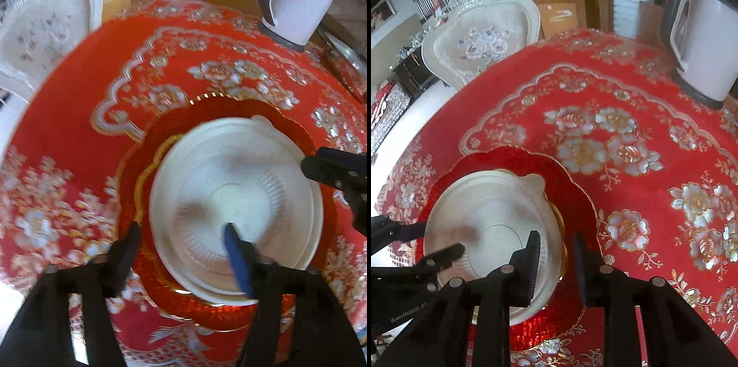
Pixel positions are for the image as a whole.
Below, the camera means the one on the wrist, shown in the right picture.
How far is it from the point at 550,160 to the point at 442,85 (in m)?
2.746

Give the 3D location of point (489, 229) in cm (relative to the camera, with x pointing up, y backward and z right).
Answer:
(-4.8, -17.2, -7.0)

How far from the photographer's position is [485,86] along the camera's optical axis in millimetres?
314

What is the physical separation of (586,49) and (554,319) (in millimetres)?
496

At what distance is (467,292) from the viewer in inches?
2.43

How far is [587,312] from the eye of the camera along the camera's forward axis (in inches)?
5.51

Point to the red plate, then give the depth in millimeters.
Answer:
(575, 195), 142 millimeters

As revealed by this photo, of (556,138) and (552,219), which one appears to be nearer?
(552,219)

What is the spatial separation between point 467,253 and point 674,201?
0.806ft

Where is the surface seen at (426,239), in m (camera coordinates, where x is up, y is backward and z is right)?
(-0.057, -0.141, -0.136)

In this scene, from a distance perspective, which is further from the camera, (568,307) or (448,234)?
(448,234)

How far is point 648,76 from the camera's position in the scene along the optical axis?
0.263 meters

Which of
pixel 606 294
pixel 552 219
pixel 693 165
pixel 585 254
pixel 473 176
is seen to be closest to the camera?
pixel 606 294

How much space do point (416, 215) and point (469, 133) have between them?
6.46 inches

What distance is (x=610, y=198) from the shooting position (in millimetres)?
184

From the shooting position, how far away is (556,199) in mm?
144

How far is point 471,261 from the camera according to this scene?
16.4 centimetres

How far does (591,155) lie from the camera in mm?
207
